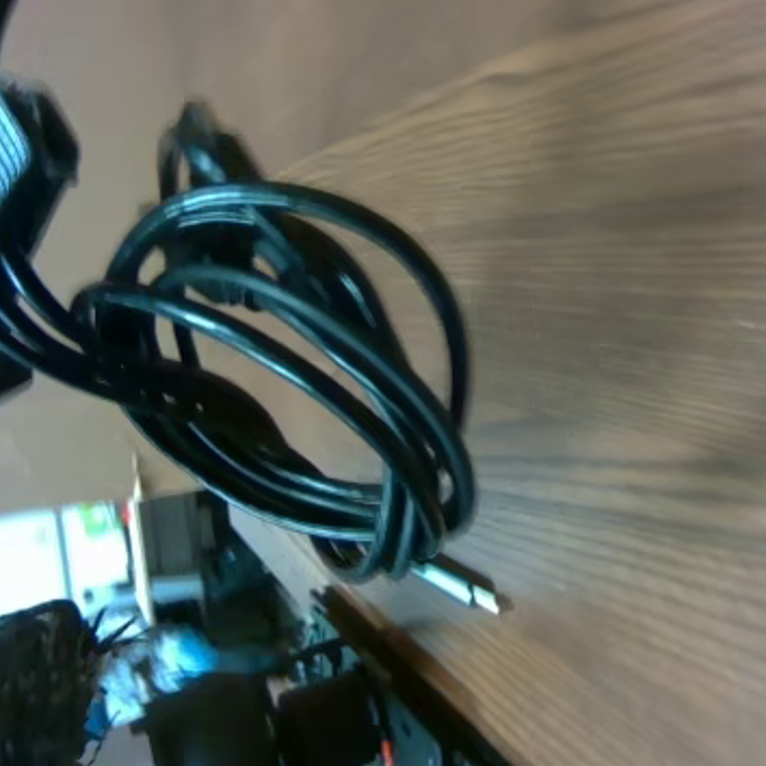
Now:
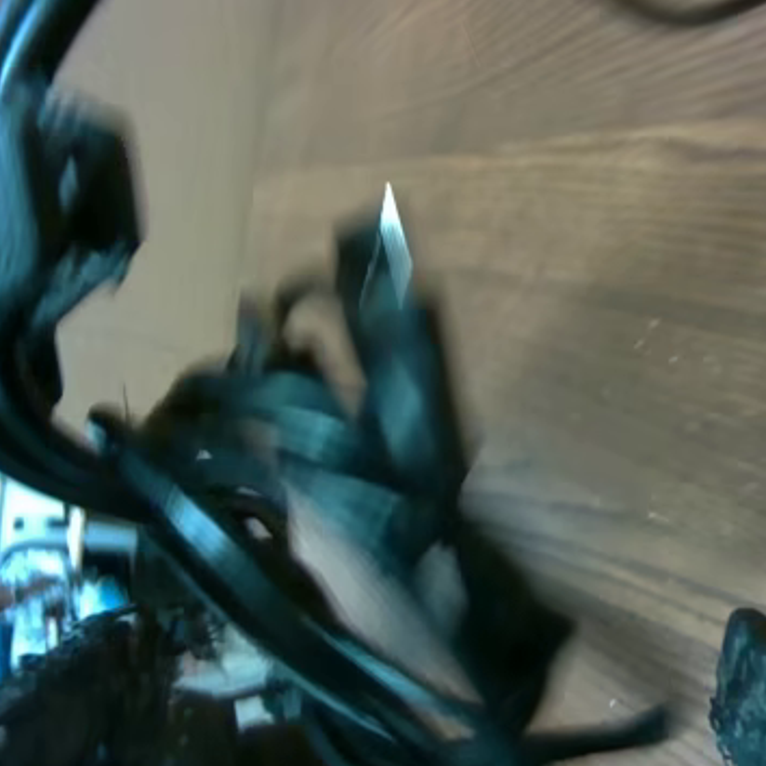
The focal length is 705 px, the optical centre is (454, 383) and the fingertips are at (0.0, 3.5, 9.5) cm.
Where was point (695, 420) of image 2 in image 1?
[563, 319]
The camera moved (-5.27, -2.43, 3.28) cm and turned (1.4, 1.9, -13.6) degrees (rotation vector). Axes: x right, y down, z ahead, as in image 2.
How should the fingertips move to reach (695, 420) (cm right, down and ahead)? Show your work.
Same point in image 1: (563, 319)
Lens distortion: small
Without the rotation = (563, 319) rotated by (-1.4, -1.9, 13.6) degrees = (549, 361)
Parallax in x = 549 − 695 = -146 px
Pixels from centre = 549 − 454 = 95 px
Depth = (focal length × move right − pixels from centre × move ahead) / parallax = (705 × (-5.27) − 95 × 3.28) / (-146) = (-3715.35 − 311.6) / (-146) = -4026.95 / (-146) = 27.6 cm
Right of the camera = (x − centre x) × depth / focal length = (695 − 454) × 27.6 / 705 = 9.4 cm
Down from the camera = (y − centre y) × depth / focal length = (420 − 383) × 27.6 / 705 = 1.4 cm
From the fingertips = (right, down, depth) − fingertips = (9.4, 1.4, 27.6) − (0.0, 3.5, 9.5) = (9.4, -2.1, 18.1) cm
Would the fingertips close on that exact spot? no
